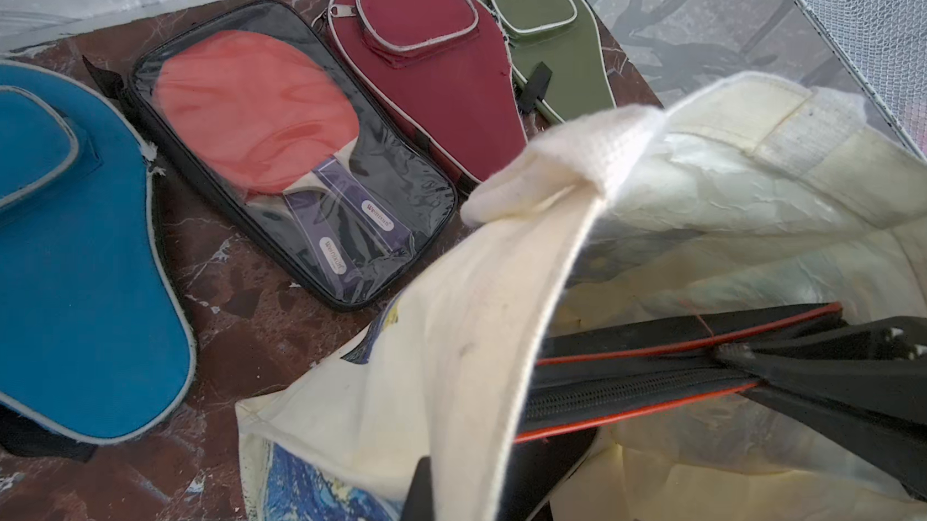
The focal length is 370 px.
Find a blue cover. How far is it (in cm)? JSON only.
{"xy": [33, 258], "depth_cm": 24.4}
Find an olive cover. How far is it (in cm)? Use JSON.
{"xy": [544, 24], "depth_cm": 50.6}
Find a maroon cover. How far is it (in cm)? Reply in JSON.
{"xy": [422, 68], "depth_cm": 39.5}
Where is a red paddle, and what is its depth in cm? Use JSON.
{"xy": [262, 115], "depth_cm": 33.2}
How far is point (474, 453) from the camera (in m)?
0.07
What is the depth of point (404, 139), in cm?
37.8
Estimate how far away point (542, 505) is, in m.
0.33
